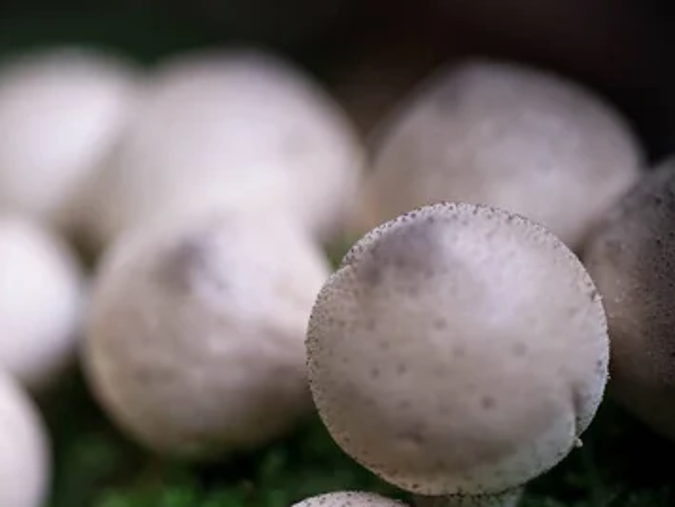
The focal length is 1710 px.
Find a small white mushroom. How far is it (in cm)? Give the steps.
Location: (456, 350)
Endpoints: (309, 373), (604, 324)
Size in the image = √((604 - 309)² + (373 - 324)²) = 299 px
True size ≈ 2.5 cm
Distance = focal length · true size / size in the image = 1710 · 2.5 / 299 = 14.3 cm
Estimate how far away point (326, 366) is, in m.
0.15
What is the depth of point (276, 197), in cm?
19.0
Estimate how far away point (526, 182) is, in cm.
17.0
